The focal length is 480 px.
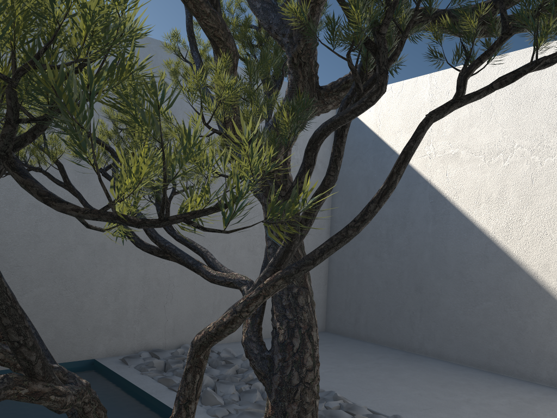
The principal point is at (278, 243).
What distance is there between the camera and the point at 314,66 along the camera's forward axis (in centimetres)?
129

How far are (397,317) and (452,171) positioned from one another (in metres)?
1.54

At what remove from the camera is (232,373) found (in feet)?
12.2

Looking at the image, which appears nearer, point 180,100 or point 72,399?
point 72,399

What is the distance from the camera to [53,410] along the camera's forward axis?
772mm

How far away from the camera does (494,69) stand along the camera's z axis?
422cm

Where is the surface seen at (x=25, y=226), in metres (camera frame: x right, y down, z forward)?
(-1.89, -0.13, 3.60)

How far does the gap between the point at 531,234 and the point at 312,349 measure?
10.7 feet

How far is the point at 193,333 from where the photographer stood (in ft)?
15.0

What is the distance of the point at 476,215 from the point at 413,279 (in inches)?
35.0

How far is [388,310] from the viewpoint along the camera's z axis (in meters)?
5.01

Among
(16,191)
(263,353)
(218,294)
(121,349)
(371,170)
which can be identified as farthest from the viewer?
(371,170)

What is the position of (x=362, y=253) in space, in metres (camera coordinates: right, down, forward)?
(0.93, 0.11, 5.30)

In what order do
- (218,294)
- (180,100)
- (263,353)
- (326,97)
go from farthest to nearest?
(218,294), (180,100), (263,353), (326,97)

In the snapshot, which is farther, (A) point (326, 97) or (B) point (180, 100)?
(B) point (180, 100)

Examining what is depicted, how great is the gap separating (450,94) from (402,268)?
1.73 m

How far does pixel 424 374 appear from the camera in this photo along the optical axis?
3992 millimetres

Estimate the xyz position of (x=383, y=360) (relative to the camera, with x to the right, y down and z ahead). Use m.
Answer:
(0.96, 1.06, 4.41)

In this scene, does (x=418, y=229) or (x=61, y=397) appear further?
(x=418, y=229)

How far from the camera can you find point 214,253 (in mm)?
4672

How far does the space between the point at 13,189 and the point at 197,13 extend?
10.1 ft

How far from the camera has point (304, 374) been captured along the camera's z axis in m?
1.35

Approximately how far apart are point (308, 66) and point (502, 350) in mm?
3632
